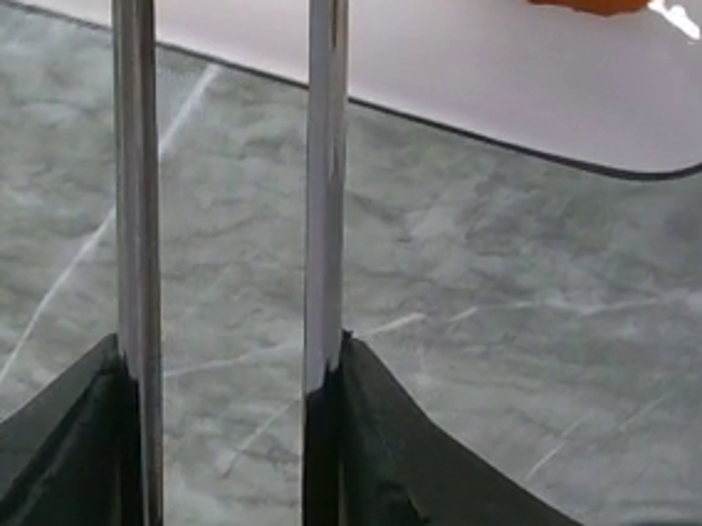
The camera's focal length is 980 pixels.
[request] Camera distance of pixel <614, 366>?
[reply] Close to 27.0 cm.
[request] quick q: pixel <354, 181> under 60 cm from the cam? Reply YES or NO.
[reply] YES
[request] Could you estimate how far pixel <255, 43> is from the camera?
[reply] Somewhere near 20.4 cm.
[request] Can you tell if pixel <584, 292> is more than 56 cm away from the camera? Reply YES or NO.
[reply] NO
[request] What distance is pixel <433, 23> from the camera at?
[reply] It's 20.8 cm away.
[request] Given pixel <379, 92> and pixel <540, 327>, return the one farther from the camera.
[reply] That would be pixel <540, 327>.
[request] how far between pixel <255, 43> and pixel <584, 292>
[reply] Roughly 11.2 cm in a straight line.
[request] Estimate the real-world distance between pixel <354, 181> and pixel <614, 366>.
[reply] Roughly 8.7 cm.
